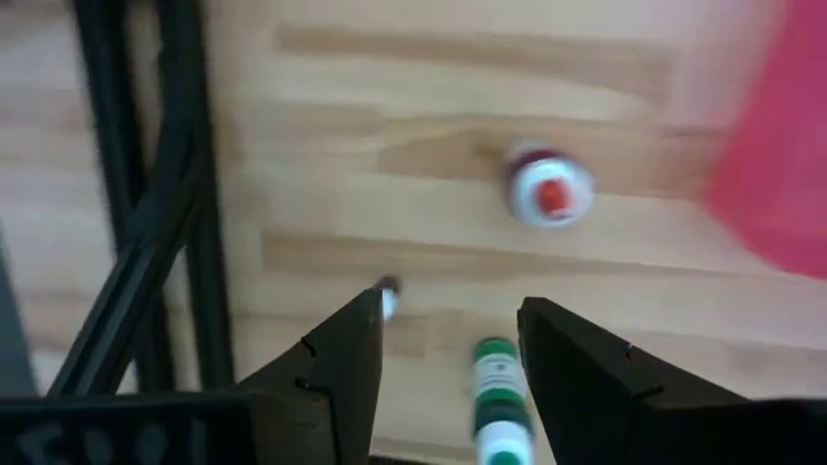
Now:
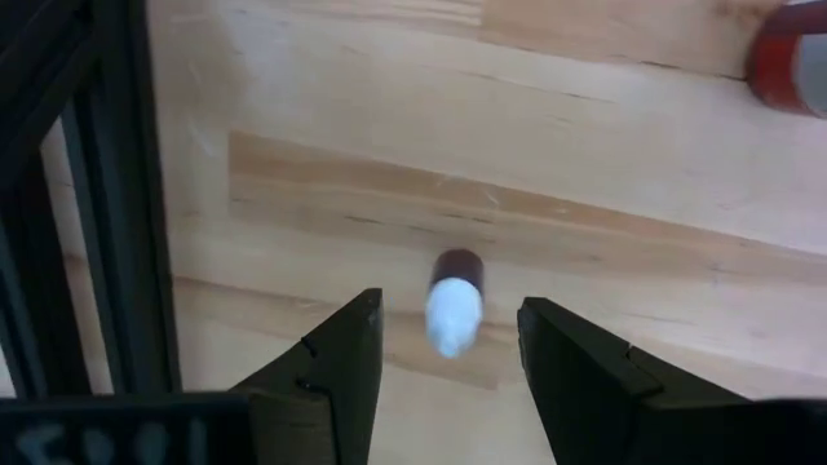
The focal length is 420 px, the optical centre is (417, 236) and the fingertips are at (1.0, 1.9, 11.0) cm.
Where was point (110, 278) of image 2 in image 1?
[201, 324]
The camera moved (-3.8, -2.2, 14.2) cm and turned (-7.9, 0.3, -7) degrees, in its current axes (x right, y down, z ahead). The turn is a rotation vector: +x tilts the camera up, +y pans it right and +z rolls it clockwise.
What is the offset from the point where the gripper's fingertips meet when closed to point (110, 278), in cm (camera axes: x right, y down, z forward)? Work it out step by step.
In image 1: (201, 324)
Lens distortion: small
Without the rotation = (201, 324) rotated by (7.9, -0.3, 7) degrees = (196, 239)
Shift in x = 196 - 110 = 86 px
Pixels from centre = 196 - 417 = -221 px
Depth = (focal length × move right - pixels from centre × move ahead) / shift = (420 × (-3.8) - (-221) × 14.2) / 86 = (-1596 - (-3138.2)) / 86 = 1542.2 / 86 = 17.9 cm
Right of the camera ≈ -13.3 cm
Down from the camera ≈ 1.8 cm
Offset = (right, down, depth) - fingertips = (-13.3, 1.8, 17.9) - (1.0, 1.9, 11.0) = (-14.3, -0.1, 6.9) cm
Between the fingers? no
